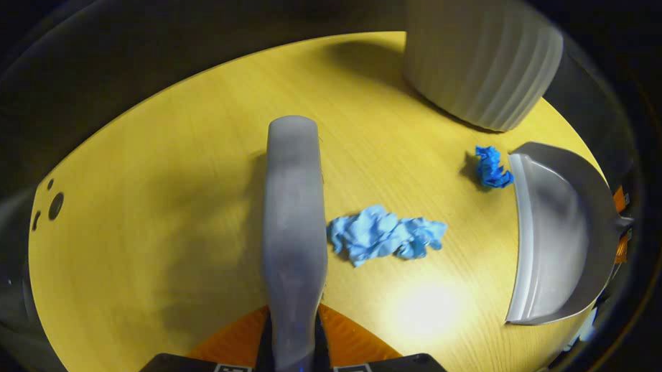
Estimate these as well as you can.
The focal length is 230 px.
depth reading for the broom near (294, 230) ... 0.122 m
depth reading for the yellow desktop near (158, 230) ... 0.160 m
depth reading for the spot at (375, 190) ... 0.193 m
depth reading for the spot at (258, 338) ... 0.091 m
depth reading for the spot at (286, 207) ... 0.129 m
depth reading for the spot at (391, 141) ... 0.223 m
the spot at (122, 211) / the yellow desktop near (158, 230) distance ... 0.066 m
